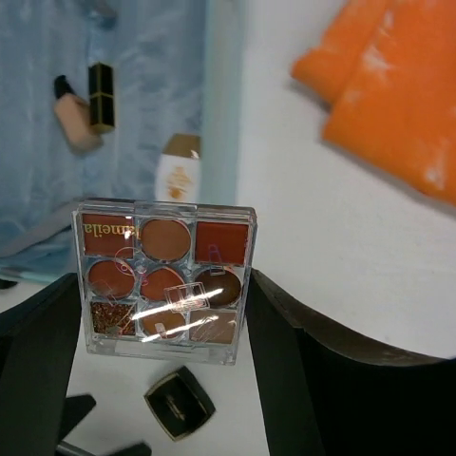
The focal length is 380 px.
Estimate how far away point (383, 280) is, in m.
0.341
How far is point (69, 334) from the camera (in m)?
0.124
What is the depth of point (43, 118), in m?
0.481
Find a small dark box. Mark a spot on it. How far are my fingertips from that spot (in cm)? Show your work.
Where the fingertips would meet: pixel (164, 279), depth ≈ 14.9 cm
Small dark box: pixel (180, 406), depth ≈ 41.6 cm
Ahead = object depth − fingertip depth = 41.6 − 14.9 = 26.7 cm
Right of the fingertips ≈ 0.9 cm
Down from the fingertips ≈ 17.6 cm
Distance = √(ahead² + right² + down²) = √(26.7² + 0.9² + 17.6²) = 32.0 cm
